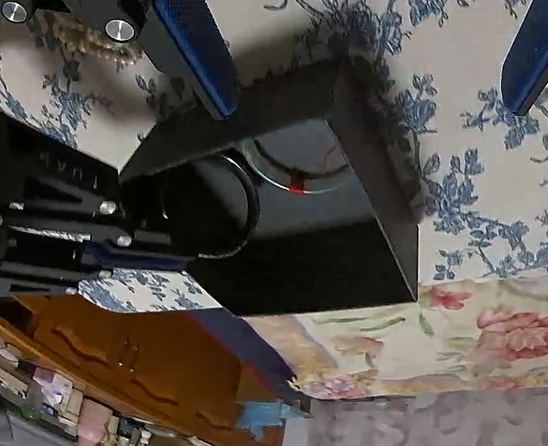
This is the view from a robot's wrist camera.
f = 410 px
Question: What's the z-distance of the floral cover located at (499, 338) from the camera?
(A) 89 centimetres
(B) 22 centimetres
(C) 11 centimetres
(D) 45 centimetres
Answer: (A)

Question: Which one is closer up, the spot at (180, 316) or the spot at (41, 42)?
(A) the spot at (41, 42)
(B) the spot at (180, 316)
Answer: (A)

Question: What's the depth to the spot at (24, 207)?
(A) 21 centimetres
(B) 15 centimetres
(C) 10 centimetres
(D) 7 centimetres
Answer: (B)

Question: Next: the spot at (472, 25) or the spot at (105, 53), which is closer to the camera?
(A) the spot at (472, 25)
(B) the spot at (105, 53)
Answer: (A)

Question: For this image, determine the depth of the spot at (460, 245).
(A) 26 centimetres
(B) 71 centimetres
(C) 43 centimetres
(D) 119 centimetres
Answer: (A)

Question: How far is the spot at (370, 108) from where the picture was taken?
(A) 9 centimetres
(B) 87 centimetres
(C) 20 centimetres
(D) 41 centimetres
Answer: (C)

